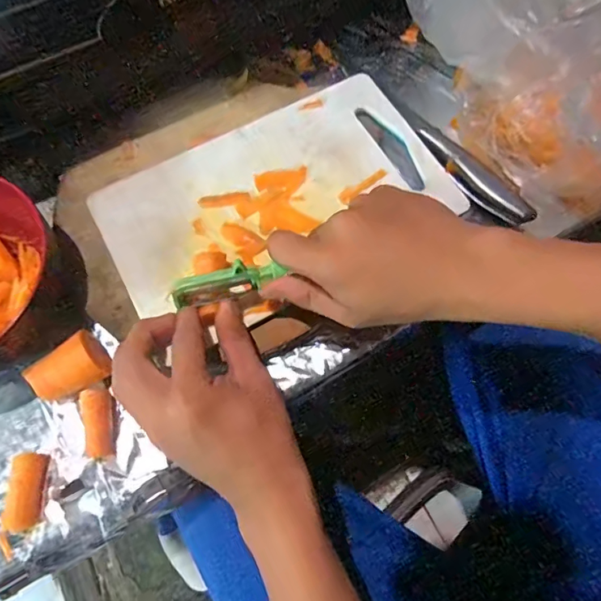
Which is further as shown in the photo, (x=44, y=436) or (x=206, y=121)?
(x=206, y=121)

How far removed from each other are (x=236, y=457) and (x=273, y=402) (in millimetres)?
37

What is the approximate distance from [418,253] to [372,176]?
11.4 cm

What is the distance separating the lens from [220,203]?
33.2 centimetres

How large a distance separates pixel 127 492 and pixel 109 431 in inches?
1.59

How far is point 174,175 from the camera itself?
347mm

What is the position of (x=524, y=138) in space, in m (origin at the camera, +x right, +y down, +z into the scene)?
(0.167, -0.121, 0.338)

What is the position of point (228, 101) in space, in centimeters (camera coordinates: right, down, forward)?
(-5.9, -16.4, 37.4)

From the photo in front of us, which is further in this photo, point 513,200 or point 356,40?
point 356,40

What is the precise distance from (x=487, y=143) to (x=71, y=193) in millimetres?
320

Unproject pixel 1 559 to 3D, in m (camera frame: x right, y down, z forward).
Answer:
(-0.180, 0.156, 0.273)

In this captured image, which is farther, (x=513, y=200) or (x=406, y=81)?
(x=406, y=81)

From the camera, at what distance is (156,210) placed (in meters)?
0.33

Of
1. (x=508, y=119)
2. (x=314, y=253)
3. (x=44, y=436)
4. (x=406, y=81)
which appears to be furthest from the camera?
(x=406, y=81)

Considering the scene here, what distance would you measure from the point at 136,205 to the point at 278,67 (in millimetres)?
189

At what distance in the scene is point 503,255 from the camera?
0.24 meters

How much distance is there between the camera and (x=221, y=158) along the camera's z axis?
350 millimetres

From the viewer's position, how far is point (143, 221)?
0.33 metres

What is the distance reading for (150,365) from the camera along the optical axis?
0.862 feet

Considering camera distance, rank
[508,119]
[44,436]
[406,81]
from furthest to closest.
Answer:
[406,81], [508,119], [44,436]

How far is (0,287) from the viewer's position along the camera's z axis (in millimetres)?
303

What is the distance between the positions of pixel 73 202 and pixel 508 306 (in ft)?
0.99

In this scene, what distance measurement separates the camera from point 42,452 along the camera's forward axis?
0.29m
